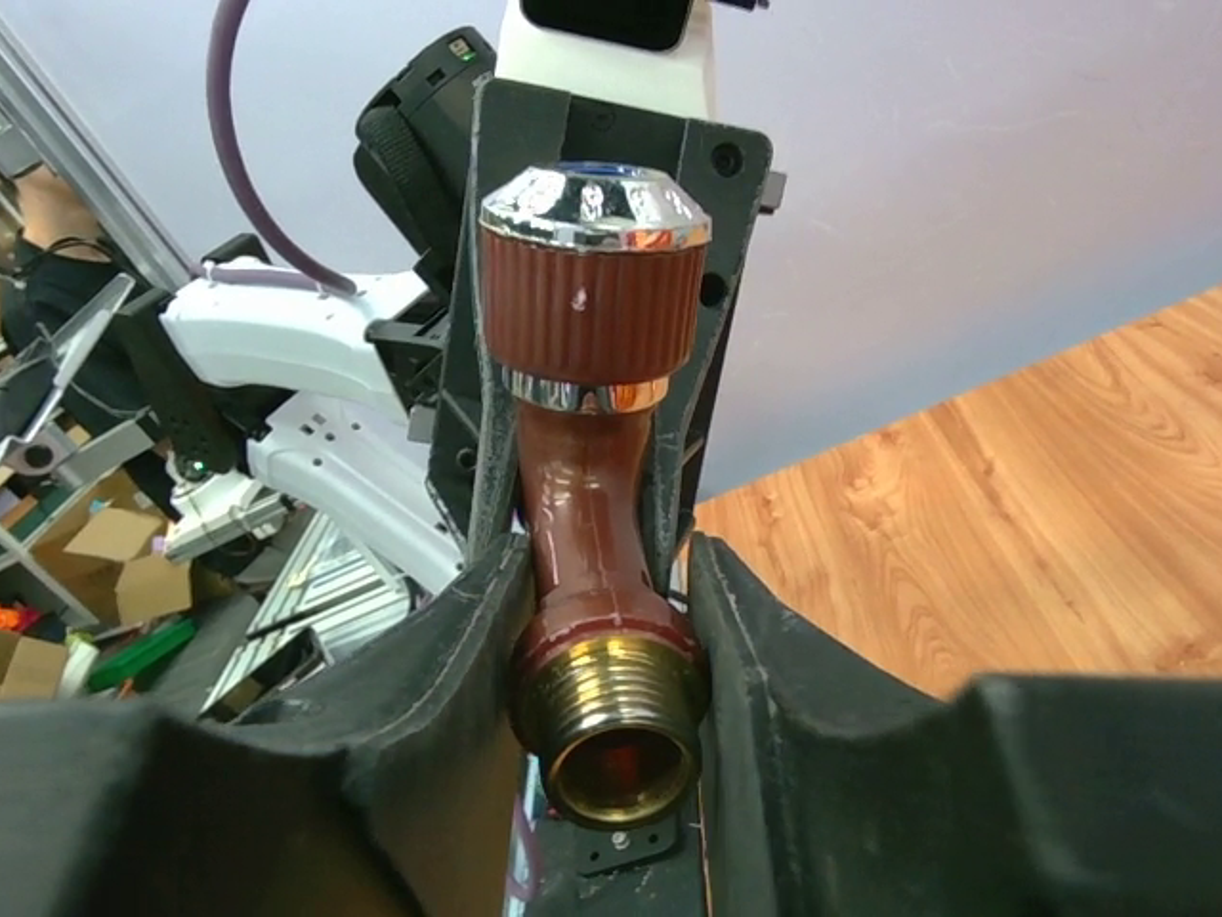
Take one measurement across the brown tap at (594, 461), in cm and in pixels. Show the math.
Real size ~ 10.0 cm
Edges: (594, 165), (594, 826)
Size in pixels = 826 - 165 = 661 px
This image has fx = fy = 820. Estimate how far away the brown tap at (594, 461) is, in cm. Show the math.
Depth = focal length * real size / size in pixels = 820 * 10.0 / 661 = 12.4 cm
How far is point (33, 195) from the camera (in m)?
0.69
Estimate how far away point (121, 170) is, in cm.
68.3
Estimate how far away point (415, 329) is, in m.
0.35
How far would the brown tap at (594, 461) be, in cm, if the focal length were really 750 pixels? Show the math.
Depth = focal length * real size / size in pixels = 750 * 10.0 / 661 = 11.3 cm
